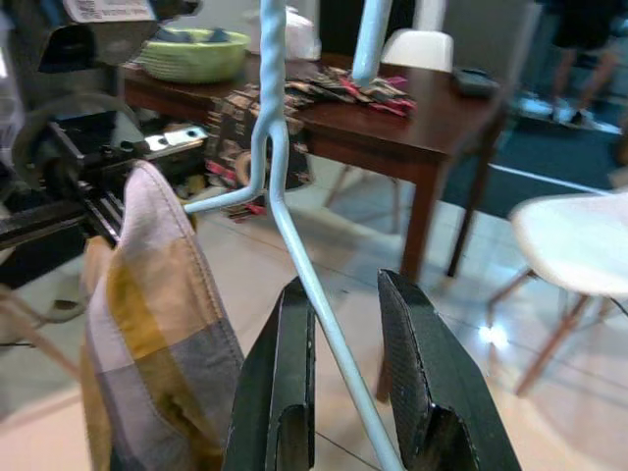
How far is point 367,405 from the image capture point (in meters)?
0.090

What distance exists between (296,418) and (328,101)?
2.698ft

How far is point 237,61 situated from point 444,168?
1.821 feet

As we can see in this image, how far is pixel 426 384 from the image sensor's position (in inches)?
2.68

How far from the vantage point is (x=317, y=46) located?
44.97 inches

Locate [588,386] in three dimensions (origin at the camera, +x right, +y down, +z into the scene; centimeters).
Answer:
(68.6, 39.8, 99.0)

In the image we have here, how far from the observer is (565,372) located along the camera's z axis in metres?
1.020

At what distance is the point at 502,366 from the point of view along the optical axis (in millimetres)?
1035

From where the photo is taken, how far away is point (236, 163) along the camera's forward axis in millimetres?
825

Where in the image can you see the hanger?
(295, 246)

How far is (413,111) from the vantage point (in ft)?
2.603

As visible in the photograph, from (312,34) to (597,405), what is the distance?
1.196 meters

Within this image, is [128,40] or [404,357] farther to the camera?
[128,40]

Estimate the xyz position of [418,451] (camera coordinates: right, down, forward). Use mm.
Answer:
(19, 41, 71)

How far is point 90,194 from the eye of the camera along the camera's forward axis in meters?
0.176

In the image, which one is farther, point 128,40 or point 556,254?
point 556,254

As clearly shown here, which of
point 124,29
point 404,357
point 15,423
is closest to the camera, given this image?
point 404,357

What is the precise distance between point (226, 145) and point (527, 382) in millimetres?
891
